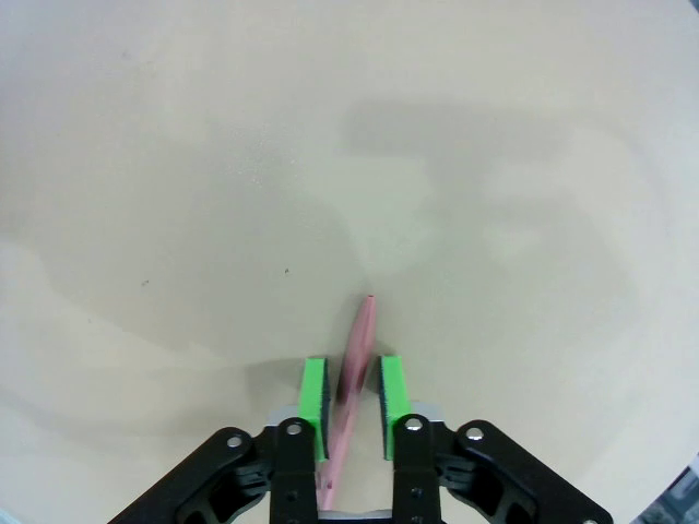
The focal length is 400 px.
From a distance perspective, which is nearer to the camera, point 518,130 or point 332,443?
point 518,130

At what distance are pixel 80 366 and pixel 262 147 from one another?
0.460 feet

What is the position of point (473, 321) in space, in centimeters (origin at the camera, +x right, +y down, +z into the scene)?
(5.0, 1.9, 15.3)

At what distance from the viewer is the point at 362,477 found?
0.590 ft

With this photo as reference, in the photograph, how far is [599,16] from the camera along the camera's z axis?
0.369 ft

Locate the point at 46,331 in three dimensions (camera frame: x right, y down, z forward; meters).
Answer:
(-0.152, 0.029, 0.156)

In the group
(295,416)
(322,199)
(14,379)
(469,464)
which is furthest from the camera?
(14,379)

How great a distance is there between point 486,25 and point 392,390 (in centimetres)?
13.2

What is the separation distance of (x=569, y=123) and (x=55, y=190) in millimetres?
212

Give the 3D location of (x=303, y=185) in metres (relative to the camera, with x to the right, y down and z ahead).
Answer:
(-0.016, -0.031, 0.136)

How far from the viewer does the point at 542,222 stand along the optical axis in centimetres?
14.0

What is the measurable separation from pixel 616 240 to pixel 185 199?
0.176m

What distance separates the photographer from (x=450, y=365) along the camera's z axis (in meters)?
0.160

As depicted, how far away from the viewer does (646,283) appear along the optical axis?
148mm

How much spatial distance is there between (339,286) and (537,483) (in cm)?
9.7

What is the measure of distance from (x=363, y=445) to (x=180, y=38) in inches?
7.39

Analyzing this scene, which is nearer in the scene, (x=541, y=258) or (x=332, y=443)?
(x=541, y=258)

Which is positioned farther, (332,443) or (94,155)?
(332,443)

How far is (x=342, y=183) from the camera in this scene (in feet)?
0.447

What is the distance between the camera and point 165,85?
12.4cm

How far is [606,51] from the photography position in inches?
4.62

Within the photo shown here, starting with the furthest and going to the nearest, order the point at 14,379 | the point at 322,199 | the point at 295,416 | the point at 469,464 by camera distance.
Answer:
the point at 14,379
the point at 322,199
the point at 295,416
the point at 469,464

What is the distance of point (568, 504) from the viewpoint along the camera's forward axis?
0.070 meters
